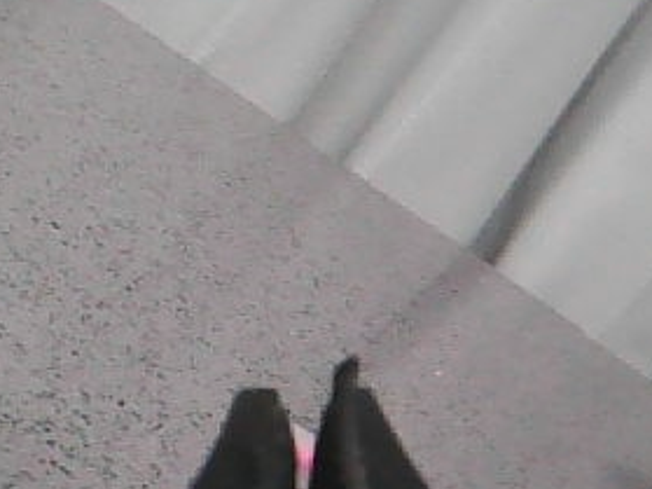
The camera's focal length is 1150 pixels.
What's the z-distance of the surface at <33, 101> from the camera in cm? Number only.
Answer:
43.3
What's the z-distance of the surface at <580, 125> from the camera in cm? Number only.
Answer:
68.1
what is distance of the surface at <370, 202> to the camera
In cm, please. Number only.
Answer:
62.4
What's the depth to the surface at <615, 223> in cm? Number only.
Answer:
68.1
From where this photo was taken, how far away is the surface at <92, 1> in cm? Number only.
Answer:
58.6
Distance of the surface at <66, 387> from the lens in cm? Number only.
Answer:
29.7
